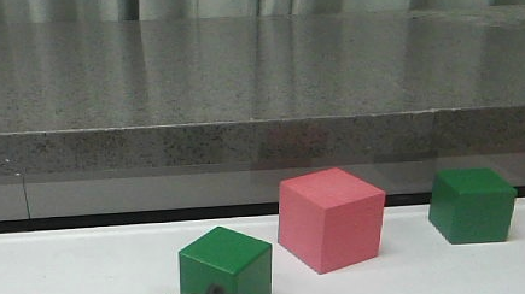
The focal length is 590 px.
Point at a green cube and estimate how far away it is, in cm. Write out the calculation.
Location: (472, 200)
Edges: (472, 169), (472, 242)
Apparent size = 242 − 169 = 73 px
Actual size ≈ 6.4 cm
Depth = focal length × actual size / apparent size = 590 × 6.4 / 73 = 51.7 cm
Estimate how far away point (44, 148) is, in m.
0.504
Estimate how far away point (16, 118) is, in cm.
53.1
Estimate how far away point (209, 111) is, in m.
0.537
